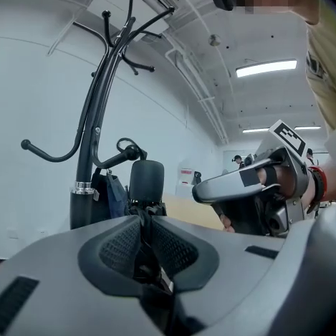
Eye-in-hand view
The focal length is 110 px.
Input: Depth of the stand at [88, 146] from the viewer? Tell me briefly.
Output: About 17.9 centimetres.
Input: distance camera the spot at pixel [75, 177]
Tell me briefly.
Output: Close to 77.8 centimetres.
Input: Okay, the spot at pixel [48, 209] versus the low hook at [128, 150]: which one's closer to the camera? Tell me briefly.
Output: the low hook at [128, 150]
Input: I'd like to know which is nearer the camera: the spot at pixel [117, 130] or the spot at pixel [140, 72]. Tell me briefly.
Output: The spot at pixel [117, 130], by the look of it.
Input: From this vantage point, how far off is the spot at pixel [61, 211]? Tell me briefly.
Output: About 66.2 centimetres.
Input: whether the spot at pixel [145, 127] is farther from the viewer than the spot at pixel [211, 85]
True or false?
Output: false
Input: How much is the distance from the low hook at [128, 150] to the stand at [88, 146]? Tell me briefly.
Output: Just about 11.4 centimetres.
